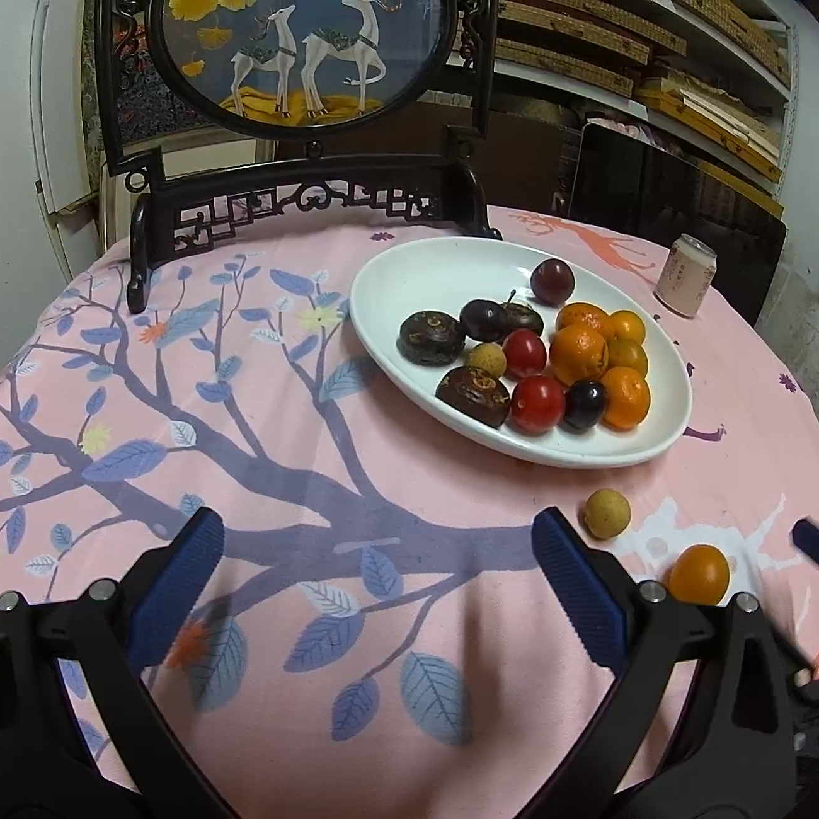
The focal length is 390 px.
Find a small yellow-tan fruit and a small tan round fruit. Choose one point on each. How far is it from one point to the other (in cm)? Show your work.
Small yellow-tan fruit: at (486, 356), depth: about 21.8 cm
Small tan round fruit: at (608, 510), depth: about 15.7 cm
Offset in the image plane: about 9.2 cm
Depth offset = 21.8 - 15.7 = 6.1 cm
Total distance = sqrt(offset in the image plane^2 + depth offset^2) = sqrt(9.2^2 + 6.1^2) = 11.0 cm
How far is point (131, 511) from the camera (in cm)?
16.5
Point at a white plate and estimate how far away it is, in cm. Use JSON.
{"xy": [447, 271], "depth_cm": 32.2}
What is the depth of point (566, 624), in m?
0.14
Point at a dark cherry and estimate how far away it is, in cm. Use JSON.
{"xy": [588, 396], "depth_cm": 19.5}
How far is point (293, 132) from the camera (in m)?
0.30
